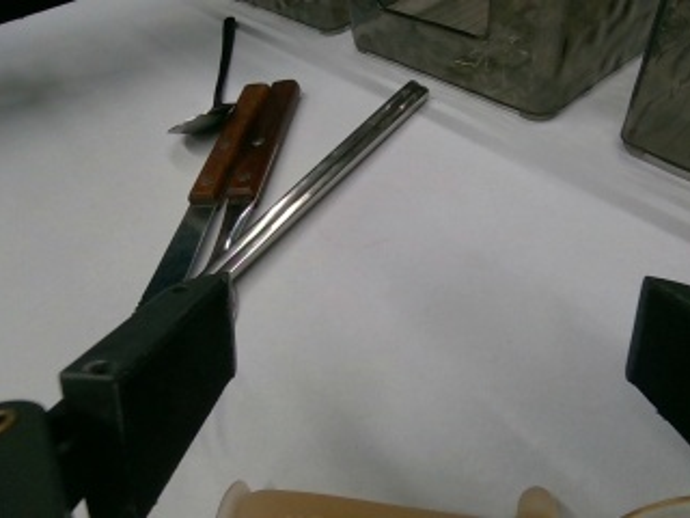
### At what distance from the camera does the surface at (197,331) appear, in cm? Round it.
8

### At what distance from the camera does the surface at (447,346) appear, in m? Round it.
0.15

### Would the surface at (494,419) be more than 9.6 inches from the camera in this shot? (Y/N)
N

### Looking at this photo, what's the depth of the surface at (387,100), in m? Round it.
0.24

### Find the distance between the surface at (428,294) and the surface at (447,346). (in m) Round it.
0.02

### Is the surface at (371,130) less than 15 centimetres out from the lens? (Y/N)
N

